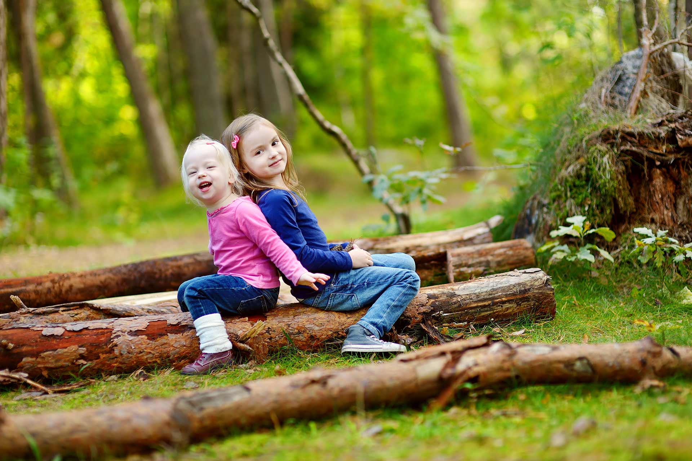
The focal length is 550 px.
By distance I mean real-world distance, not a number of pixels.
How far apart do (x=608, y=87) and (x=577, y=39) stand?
6.35 ft

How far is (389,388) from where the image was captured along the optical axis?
2.53 metres

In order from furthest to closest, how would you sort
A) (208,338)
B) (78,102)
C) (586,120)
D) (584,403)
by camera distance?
(78,102) → (586,120) → (208,338) → (584,403)

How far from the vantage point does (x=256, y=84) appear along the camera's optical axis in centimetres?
1830

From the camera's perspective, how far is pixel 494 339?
3.60 metres

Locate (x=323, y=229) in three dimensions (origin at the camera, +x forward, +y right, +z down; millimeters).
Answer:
(9617, -391, -9)

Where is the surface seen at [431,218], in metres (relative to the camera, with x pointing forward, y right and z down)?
(8.20, 1.26, -0.18)

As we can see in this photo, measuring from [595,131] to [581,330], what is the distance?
186cm

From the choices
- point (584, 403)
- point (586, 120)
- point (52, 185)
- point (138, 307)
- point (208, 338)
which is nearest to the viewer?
point (584, 403)

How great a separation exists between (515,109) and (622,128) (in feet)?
49.3

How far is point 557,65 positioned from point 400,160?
1025cm

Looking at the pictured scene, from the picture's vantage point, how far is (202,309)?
3396mm

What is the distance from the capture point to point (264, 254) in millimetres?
3633

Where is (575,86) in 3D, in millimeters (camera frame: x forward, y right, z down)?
(6793, 2810, -1768)

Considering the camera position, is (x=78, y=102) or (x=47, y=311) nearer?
(x=47, y=311)

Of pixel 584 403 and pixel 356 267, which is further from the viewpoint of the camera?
pixel 356 267

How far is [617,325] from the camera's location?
12.2 feet

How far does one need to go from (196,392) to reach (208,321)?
0.65 meters

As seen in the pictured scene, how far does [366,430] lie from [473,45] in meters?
22.7

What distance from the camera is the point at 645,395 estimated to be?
8.41ft

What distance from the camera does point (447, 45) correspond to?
1346cm

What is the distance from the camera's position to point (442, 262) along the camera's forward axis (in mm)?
4875

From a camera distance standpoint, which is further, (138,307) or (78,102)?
(78,102)
